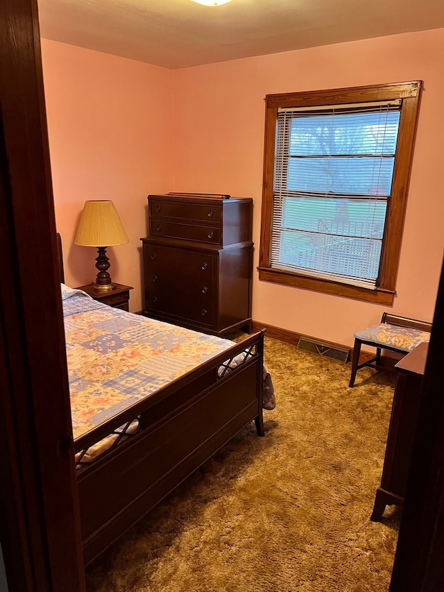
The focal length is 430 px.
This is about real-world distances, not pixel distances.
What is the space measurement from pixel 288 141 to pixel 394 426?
2.68 metres

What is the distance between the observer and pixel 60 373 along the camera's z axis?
0.93m

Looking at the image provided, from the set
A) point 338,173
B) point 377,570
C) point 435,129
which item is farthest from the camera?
point 338,173

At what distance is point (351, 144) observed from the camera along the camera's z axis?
337 cm

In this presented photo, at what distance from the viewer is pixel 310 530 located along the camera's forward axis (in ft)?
6.40

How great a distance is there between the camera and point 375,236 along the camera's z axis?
3393 mm

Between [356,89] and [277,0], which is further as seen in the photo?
[356,89]

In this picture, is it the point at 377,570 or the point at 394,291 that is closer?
the point at 377,570

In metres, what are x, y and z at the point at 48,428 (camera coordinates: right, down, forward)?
(-0.37, 0.28, 0.92)

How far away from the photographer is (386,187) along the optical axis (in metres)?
3.27

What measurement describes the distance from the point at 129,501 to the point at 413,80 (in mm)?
3160

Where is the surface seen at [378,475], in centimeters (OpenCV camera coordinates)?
(85, 97, 231)

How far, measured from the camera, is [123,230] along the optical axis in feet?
12.3

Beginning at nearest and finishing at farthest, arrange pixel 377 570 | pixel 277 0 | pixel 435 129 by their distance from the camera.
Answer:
pixel 377 570
pixel 277 0
pixel 435 129

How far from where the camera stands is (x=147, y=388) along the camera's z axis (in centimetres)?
201

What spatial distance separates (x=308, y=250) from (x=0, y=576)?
10.8ft

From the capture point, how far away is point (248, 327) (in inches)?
170

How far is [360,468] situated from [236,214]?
2338 millimetres

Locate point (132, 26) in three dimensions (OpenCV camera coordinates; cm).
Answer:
(-62, -186, 295)

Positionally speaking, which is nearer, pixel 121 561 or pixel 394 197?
pixel 121 561

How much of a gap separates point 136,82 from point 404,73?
2361mm

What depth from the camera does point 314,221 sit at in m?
3.73

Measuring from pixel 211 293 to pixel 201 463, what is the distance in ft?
6.31
